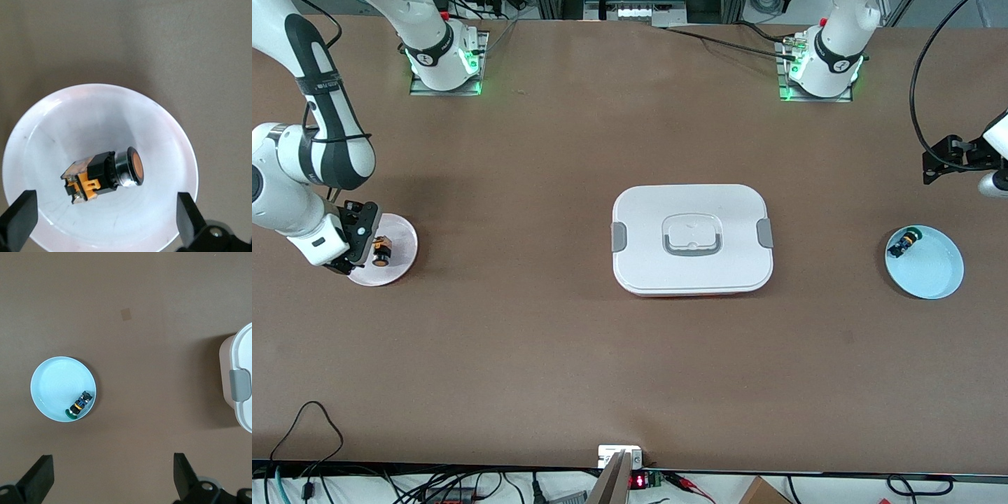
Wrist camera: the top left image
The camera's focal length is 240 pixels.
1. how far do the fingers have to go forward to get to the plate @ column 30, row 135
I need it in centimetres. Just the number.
7
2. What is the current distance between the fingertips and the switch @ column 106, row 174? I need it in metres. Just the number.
0.04
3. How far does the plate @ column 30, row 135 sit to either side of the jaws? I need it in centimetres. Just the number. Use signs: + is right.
-8
